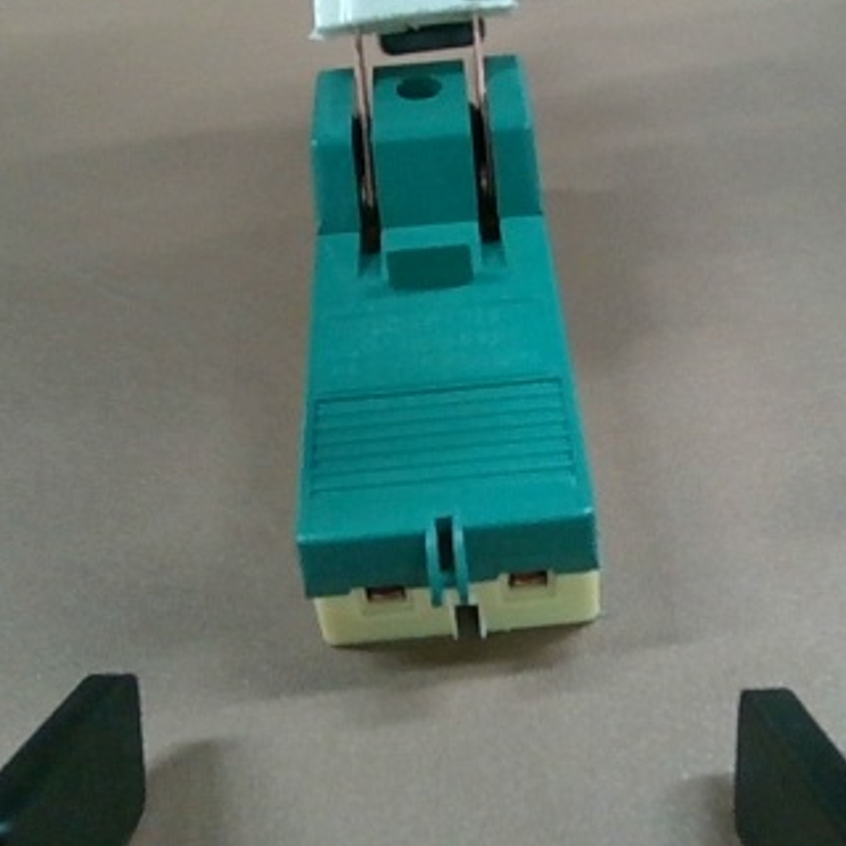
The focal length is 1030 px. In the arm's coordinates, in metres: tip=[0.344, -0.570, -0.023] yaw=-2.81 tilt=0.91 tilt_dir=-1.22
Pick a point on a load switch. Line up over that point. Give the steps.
Load switch: at (440, 421)
Spot straight below the gripper: (443, 739)
Gap right in the image ≈ 0.002 m
Gap up in the image ≈ 0.031 m
Image right, in the arm's axes = (cos(yaw), sin(yaw)) = (cos(-2.81), sin(-2.81)) = (-0.946, -0.326)
Image up, in the arm's axes = (-sin(yaw), cos(yaw)) = (0.326, -0.946)
Move = gap right * image right + gap up * image up = 0.002 * (-0.946, -0.326) + 0.031 * (0.326, -0.946) = (0.008, -0.030) m
New position = tip + move = (0.344, -0.570) + (0.008, -0.030) = (0.352, -0.600) m
Length of the move = sqrt(0.008^2 + (-0.030)^2) = 0.031 m
Already lined up (within 0.02 m)? 0.031 >= 0.02, so no
